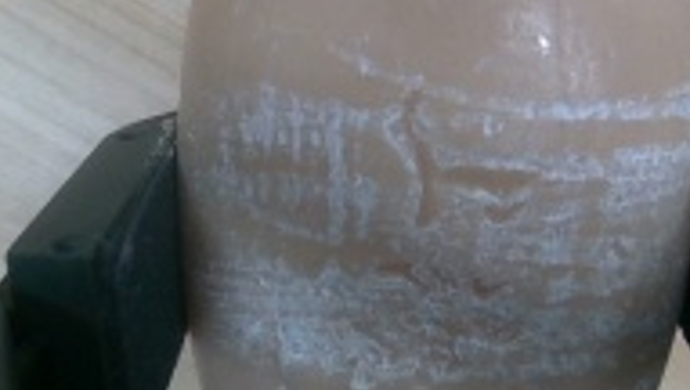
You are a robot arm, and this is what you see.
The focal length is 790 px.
What is the depth value of the spot at pixel (644, 388)?
A) 8.5 cm
B) 44.9 cm
C) 25.8 cm
D) 14.8 cm
A) 8.5 cm
The spot at pixel (77, 81) — depth?
A) 8.8 cm
B) 27.1 cm
C) 15.5 cm
D) 5.0 cm
C) 15.5 cm
Determine whether the spot at pixel (95, 344) is positioned farther from the camera than the spot at pixel (175, 9).
A) Yes
B) No
B) No
Find the distance between the spot at pixel (12, 229) and the camera.
A) 7.7 cm
B) 1.6 cm
C) 3.6 cm
D) 16.7 cm
D) 16.7 cm
What depth does the camera see the spot at pixel (507, 218) at?
A) 1.8 cm
B) 3.6 cm
C) 7.3 cm
C) 7.3 cm
